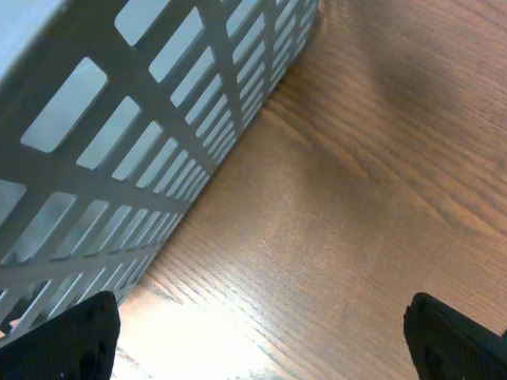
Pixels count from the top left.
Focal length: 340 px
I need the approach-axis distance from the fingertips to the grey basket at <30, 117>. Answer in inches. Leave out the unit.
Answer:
0.7
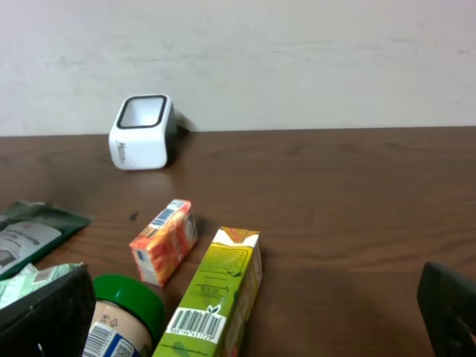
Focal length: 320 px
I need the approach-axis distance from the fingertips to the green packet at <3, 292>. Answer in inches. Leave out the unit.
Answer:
5.5
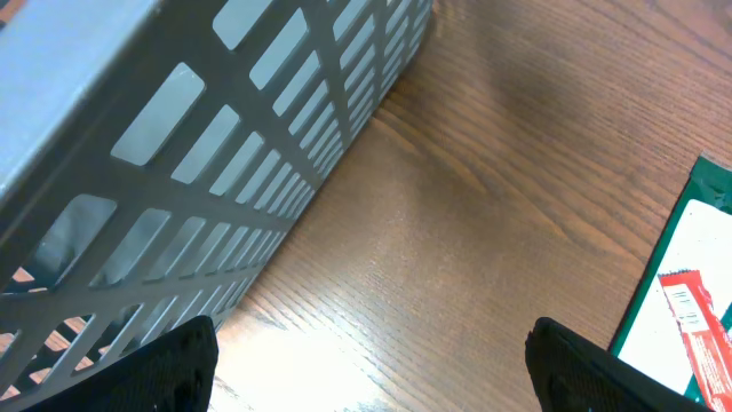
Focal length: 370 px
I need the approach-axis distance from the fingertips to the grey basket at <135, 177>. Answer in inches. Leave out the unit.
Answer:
1.1
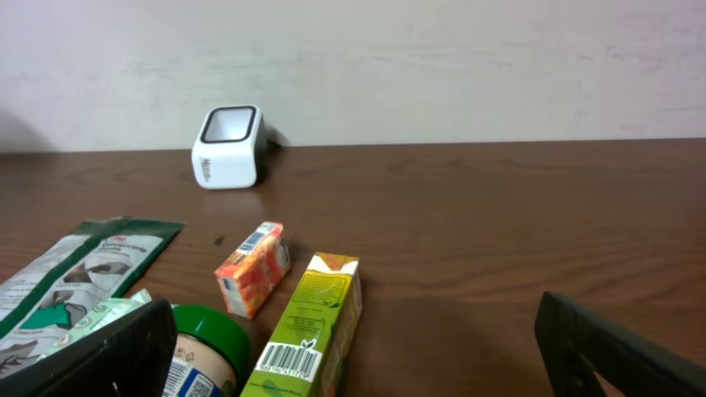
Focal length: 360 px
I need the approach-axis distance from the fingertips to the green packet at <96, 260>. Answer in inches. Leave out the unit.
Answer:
9.0
